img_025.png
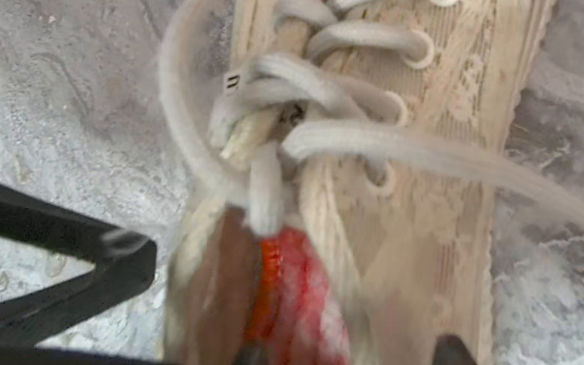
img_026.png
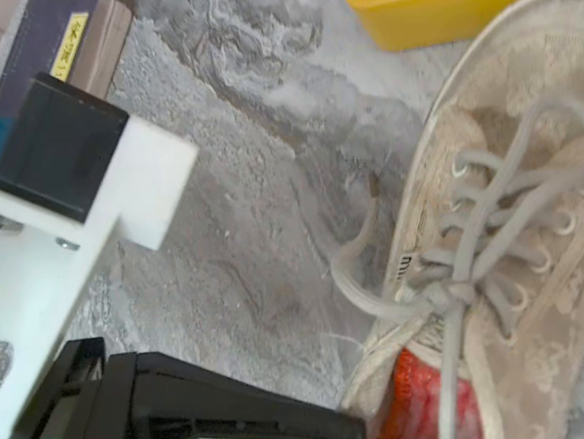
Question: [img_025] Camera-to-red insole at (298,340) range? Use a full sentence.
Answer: The red insole at (298,340) has a depth from the camera of 110 millimeters.

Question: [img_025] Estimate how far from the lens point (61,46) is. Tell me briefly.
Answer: The z-distance from the camera to point (61,46) is 245 millimeters.

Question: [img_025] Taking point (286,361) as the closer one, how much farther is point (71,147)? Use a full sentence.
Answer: The additional distance from the camera to point (71,147), beyond point (286,361), is 130 millimeters.

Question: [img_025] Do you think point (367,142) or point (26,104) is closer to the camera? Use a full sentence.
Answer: Comparing point (367,142) with point (26,104), the nearer to the camera is point (367,142).

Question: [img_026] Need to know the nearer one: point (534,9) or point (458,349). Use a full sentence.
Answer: In the depth comparison of point (534,9) and point (458,349), the closer one is point (458,349).

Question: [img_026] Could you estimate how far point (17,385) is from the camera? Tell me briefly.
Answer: Point (17,385) has a depth from the camera of 143 millimeters.

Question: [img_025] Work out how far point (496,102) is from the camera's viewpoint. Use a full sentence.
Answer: The estimated depth of point (496,102) from the camera is 123 millimeters.

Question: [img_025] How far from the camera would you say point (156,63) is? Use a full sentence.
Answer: Seen from the camera, point (156,63) lies at a depth of 219 millimeters.

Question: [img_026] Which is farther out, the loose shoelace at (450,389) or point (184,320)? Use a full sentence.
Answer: Between the loose shoelace at (450,389) and point (184,320), the greater distance from the camera belongs to point (184,320).

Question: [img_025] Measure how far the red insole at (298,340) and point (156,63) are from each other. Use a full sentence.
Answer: The straight-line distance between the red insole at (298,340) and point (156,63) is 146 millimeters.

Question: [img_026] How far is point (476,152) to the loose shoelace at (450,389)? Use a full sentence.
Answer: A string stretched from point (476,152) to the loose shoelace at (450,389) would measure 88 millimeters.

